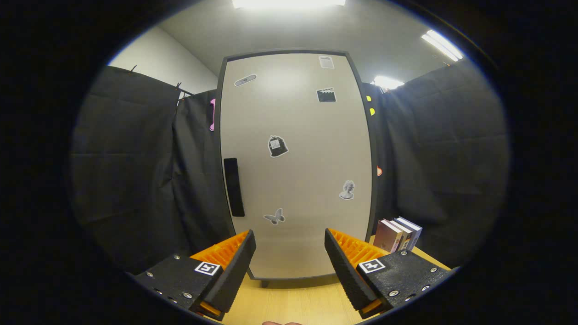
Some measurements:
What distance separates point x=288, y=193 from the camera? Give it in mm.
310
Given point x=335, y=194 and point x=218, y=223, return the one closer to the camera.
point x=335, y=194
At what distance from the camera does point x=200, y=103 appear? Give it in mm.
1063
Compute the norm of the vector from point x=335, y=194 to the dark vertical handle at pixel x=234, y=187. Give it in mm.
218
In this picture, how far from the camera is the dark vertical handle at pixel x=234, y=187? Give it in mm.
294
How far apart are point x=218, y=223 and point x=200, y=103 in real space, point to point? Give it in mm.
1143
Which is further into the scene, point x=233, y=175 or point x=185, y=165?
point x=185, y=165
